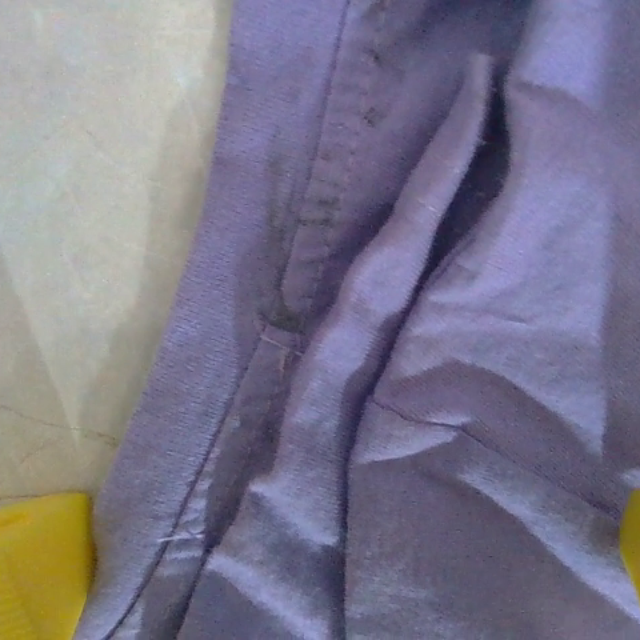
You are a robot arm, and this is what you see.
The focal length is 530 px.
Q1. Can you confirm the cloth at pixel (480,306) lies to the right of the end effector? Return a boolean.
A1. True

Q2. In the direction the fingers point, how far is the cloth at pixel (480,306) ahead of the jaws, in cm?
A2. Approx. 1.6 centimeters.

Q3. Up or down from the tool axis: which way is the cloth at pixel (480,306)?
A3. Up.

